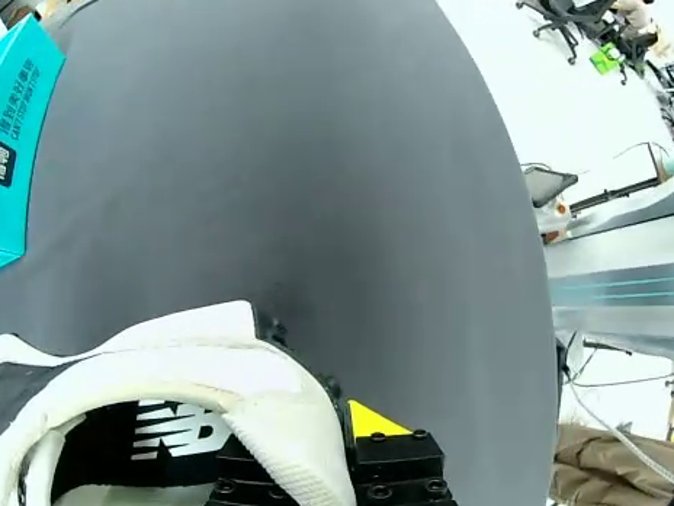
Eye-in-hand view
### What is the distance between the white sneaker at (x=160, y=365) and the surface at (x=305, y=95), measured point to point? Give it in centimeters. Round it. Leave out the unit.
32

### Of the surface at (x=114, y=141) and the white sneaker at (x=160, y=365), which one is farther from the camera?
surface at (x=114, y=141)

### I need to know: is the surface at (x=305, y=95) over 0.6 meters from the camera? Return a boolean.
false

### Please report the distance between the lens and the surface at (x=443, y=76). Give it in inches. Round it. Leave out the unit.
14

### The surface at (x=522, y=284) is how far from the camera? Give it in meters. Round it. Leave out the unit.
0.32

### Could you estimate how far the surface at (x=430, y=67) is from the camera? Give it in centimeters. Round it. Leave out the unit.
35

